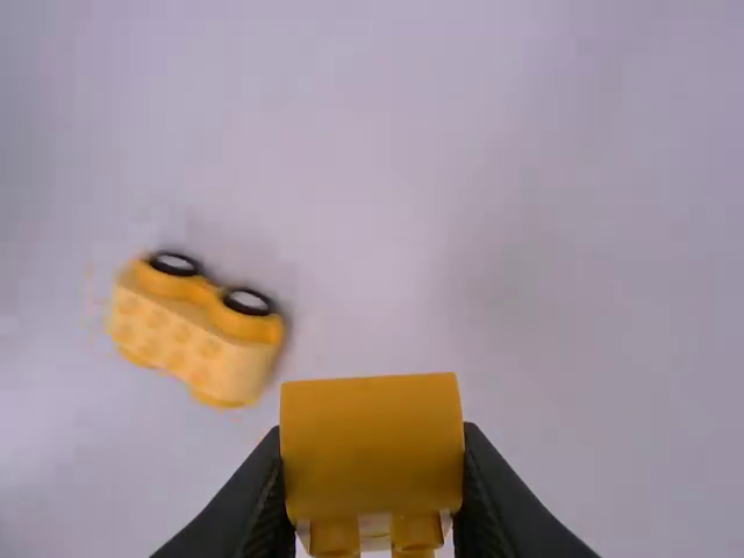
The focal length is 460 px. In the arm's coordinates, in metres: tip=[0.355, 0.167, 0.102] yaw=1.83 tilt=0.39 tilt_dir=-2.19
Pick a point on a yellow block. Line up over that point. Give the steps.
Yellow block: pixel (372, 449)
Going straight down, the gripper lands at: (376, 451)
Gap right in the image ≈ 0.004 m
Gap up in the image ≈ 0.009 m
Image right, in the arm's axes = (cos(yaw), sin(yaw)) = (cos(1.83), sin(1.83)) = (-0.256, 0.967)
Image up, in the arm's axes = (-sin(yaw), cos(yaw)) = (-0.967, -0.256)
Move = gap right * image right + gap up * image up = 0.004 * (-0.256, 0.967) + 0.009 * (-0.967, -0.256) = (-0.010, 0.002) m
Target = tip + move = (0.355, 0.167) + (-0.010, 0.002) = (0.345, 0.169) m
Length of the move = sqrt((-0.010)^2 + 0.002^2) = 0.010 m
Lined up already (within 0.02 m)? 0.010 < 0.02, so yes
